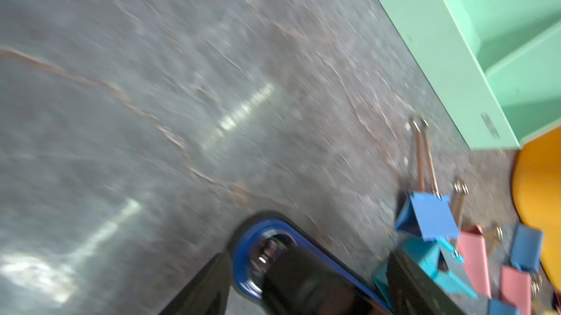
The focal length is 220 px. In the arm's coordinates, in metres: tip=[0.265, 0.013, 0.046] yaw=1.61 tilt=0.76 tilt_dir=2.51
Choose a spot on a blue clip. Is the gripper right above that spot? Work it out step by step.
Blue clip: at (525, 256)
Going straight down, the gripper lands at: (283, 240)
Gap right in the picture ≈ 0.318 m
Gap up in the picture ≈ -0.069 m
Picture right, in the arm's axes = (cos(yaw), sin(yaw)) = (cos(1.61), sin(1.61)) = (-0.039, 0.999)
Picture up, in the arm's axes = (-sin(yaw), cos(yaw)) = (-0.999, -0.039)
Move = gap right × picture right + gap up × picture up = 0.318 × (-0.039, 0.999) + (-0.069) × (-0.999, -0.039) = (0.057, 0.320) m
Target = tip + move = (0.265, 0.013) + (0.057, 0.320) = (0.322, 0.333) m
Distance to move = √(0.057² + 0.320²) = 0.325 m
Lined up (within 0.02 m)? 0.325 ≥ 0.02, so no
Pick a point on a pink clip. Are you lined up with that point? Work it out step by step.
Pink clip: at (514, 279)
Going straight down, the gripper lands at: (283, 240)
Gap right in the picture ≈ 0.289 m
Gap up in the picture ≈ -0.088 m
Picture right, in the arm's axes = (cos(yaw), sin(yaw)) = (cos(1.61), sin(1.61)) = (-0.039, 0.999)
Picture up, in the arm's axes = (-sin(yaw), cos(yaw)) = (-0.999, -0.039)
Move = gap right × picture right + gap up × picture up = 0.289 × (-0.039, 0.999) + (-0.088) × (-0.999, -0.039) = (0.077, 0.292) m
Target = tip + move = (0.265, 0.013) + (0.077, 0.292) = (0.342, 0.305) m
Distance to move = √(0.077² + 0.292²) = 0.302 m
Lined up (within 0.02 m)? 0.302 ≥ 0.02, so no
